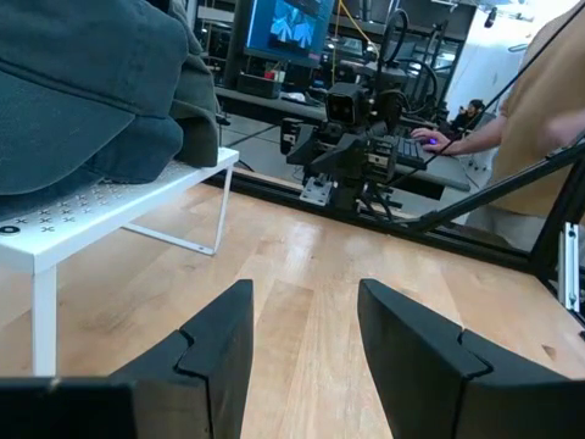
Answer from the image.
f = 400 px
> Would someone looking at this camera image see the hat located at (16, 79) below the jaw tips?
No.
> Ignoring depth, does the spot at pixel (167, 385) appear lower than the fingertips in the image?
Yes.
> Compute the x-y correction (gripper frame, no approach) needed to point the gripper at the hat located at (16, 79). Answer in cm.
Left by 13.9 cm / up by 5.6 cm.
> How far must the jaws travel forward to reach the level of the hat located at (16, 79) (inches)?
4.6 in.
